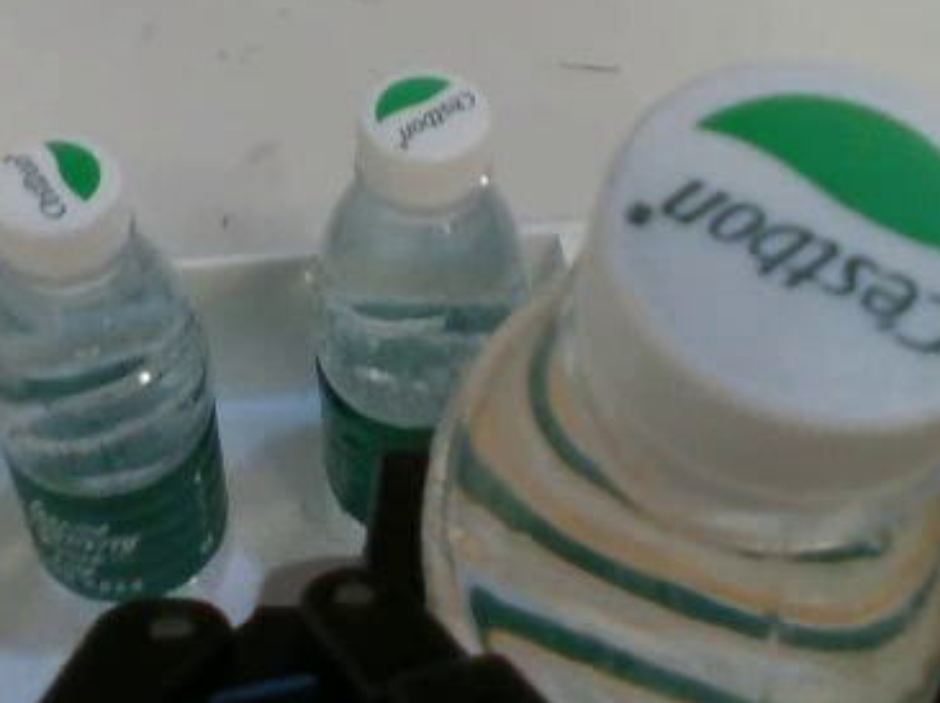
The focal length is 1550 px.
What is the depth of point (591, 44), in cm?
66.1
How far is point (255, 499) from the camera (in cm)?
51.8
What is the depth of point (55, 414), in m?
0.385
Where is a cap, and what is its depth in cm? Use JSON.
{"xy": [57, 203], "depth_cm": 35.0}
